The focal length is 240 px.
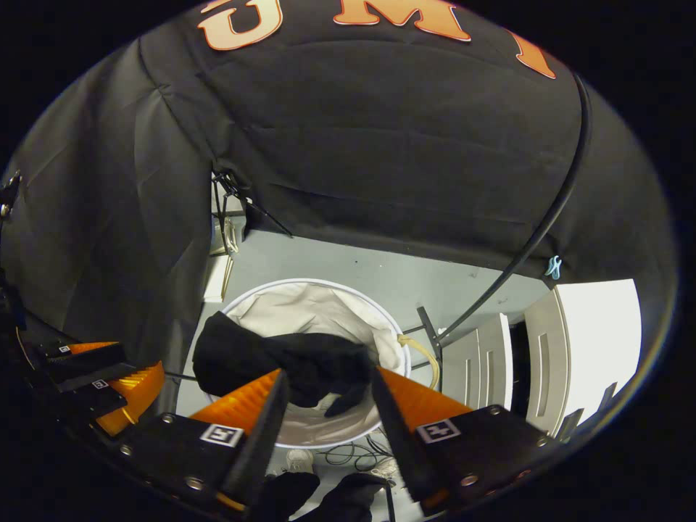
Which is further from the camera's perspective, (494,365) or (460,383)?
(460,383)

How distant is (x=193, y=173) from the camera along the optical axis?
0.73 metres

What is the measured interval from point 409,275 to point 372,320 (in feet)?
2.17

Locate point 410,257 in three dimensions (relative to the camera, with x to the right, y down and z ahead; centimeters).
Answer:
(31.8, -1.9, 114.2)

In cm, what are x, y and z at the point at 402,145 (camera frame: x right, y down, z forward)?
(18.8, -42.8, 65.9)

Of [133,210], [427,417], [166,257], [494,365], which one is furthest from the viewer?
[166,257]

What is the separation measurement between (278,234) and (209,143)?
65.3cm

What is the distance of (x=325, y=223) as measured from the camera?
110.0cm

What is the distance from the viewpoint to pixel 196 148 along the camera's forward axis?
2.231ft

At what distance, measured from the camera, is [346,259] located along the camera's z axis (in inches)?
44.31

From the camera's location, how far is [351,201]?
937 millimetres

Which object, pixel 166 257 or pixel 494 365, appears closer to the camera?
pixel 494 365

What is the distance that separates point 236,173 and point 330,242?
1.964ft

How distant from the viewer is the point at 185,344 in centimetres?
83.7

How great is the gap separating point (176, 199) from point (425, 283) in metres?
1.21

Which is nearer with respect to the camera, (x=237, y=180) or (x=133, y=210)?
(x=133, y=210)

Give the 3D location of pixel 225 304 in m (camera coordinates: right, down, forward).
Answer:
(-0.599, 0.240, 1.004)

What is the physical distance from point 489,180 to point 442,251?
0.50 m

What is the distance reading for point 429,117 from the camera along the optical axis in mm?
536

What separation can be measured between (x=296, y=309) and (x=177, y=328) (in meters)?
0.75

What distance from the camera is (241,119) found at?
2.066 feet

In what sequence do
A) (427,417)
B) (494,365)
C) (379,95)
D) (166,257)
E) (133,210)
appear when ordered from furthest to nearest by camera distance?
(166,257), (133,210), (379,95), (494,365), (427,417)

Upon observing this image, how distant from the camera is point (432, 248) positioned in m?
1.09
